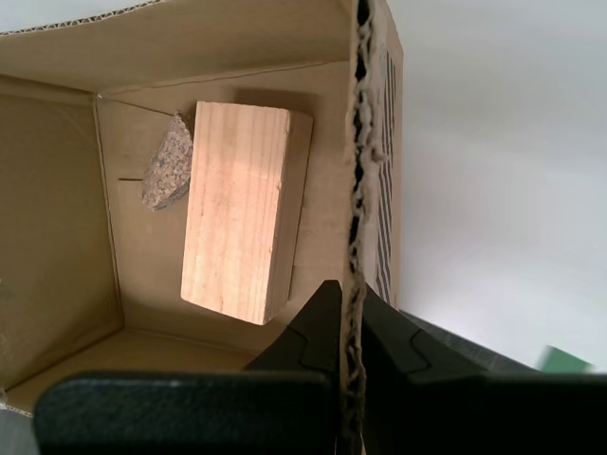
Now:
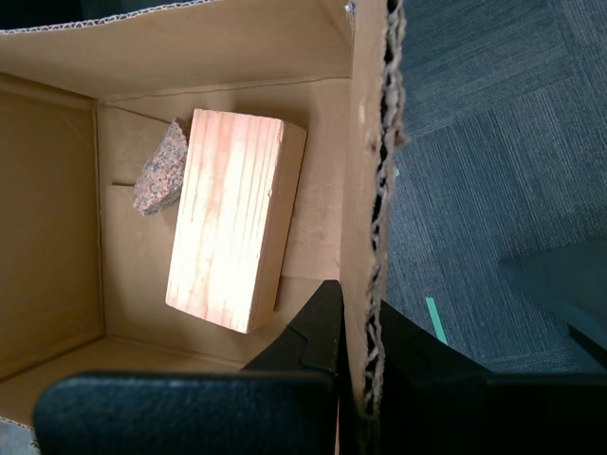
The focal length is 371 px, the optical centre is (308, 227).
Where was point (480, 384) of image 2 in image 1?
on the gripper
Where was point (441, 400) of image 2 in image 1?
on the gripper
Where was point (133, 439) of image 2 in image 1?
on the gripper
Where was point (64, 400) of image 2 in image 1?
on the gripper
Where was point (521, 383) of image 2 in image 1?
on the gripper
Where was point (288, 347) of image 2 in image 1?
on the gripper
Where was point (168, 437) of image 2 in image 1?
on the gripper
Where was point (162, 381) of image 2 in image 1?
on the gripper
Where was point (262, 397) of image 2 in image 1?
on the gripper
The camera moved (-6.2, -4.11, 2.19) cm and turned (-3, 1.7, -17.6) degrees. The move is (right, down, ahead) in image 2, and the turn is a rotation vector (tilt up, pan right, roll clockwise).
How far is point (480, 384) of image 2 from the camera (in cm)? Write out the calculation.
Same point in image 1: it moves with the camera, so can't triangulate
Depth by eye ~ 3.7 cm
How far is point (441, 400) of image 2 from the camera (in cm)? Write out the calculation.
Same point in image 1: it moves with the camera, so can't triangulate
Depth by eye ~ 4.5 cm
